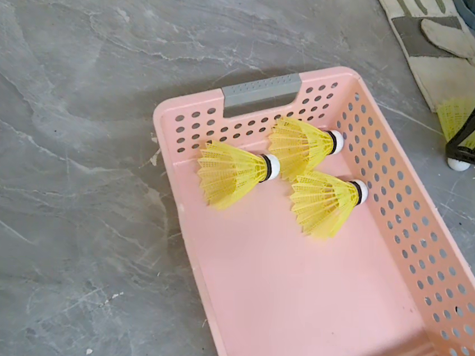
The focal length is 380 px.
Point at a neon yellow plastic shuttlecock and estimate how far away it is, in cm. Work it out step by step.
Pixel: (233, 169)
Edge pixels: (218, 142), (249, 191)
Span in the image = sqrt((249 - 218)^2 + (191 - 142)^2) = 58 px
Real span ≈ 5.2 cm
Depth = focal length * real span / span in the image = 380 * 5.2 / 58 = 34.1 cm
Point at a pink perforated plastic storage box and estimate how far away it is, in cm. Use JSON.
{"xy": [330, 316], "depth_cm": 35.2}
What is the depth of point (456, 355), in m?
0.336
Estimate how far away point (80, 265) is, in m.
0.328
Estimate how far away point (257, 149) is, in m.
0.417
